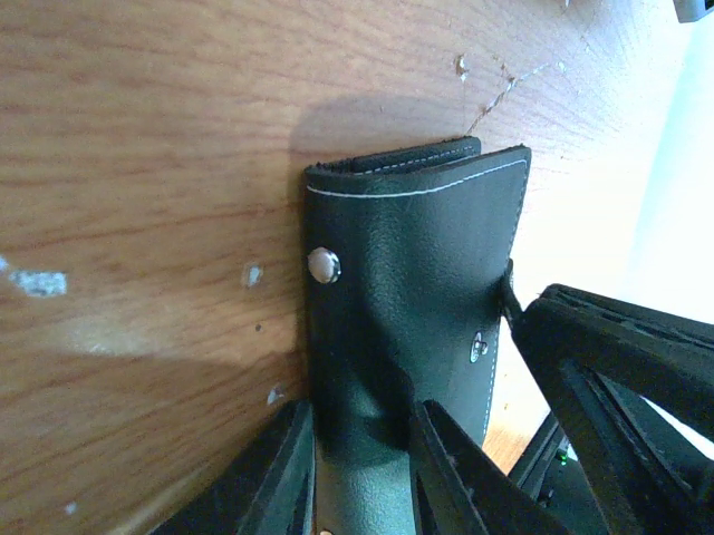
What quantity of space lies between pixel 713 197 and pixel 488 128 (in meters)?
0.58

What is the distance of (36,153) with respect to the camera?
4.7 centimetres

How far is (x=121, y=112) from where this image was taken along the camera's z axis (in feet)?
0.17

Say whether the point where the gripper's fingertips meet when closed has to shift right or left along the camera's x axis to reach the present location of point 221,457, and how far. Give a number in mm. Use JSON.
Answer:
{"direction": "left", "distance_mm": 26}

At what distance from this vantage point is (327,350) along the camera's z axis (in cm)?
8.4

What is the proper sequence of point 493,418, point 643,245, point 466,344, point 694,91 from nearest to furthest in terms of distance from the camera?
point 466,344
point 493,418
point 694,91
point 643,245

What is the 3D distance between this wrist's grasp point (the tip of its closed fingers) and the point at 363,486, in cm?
1.2

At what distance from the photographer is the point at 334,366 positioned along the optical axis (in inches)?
3.32

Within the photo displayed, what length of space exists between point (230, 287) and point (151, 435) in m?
0.03

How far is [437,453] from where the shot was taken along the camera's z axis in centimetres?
7.0

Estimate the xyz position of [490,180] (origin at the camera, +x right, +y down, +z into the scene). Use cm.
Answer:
(3.1, -2.0, 9.9)

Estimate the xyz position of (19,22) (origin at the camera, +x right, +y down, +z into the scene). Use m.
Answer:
(-0.034, -0.025, 0.044)

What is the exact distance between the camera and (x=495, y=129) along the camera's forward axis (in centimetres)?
14.0

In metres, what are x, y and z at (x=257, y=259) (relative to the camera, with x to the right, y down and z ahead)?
(-0.017, -0.002, 0.076)

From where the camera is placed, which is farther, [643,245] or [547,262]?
[643,245]

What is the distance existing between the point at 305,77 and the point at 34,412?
0.06 meters

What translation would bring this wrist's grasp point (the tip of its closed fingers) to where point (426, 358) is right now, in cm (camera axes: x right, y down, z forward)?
(1.5, -1.5, 0.1)

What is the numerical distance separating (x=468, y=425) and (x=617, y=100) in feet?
0.83

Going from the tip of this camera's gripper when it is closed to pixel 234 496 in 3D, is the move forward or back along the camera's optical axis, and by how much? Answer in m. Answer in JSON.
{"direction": "back", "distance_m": 0.038}

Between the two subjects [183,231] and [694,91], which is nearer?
[183,231]

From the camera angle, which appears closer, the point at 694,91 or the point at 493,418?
the point at 493,418

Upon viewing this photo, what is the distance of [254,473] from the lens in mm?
63

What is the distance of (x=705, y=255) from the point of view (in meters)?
0.56

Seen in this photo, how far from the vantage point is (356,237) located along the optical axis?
7.4 centimetres

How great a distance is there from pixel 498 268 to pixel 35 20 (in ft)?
0.35

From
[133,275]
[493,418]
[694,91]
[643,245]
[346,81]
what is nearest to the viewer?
[133,275]
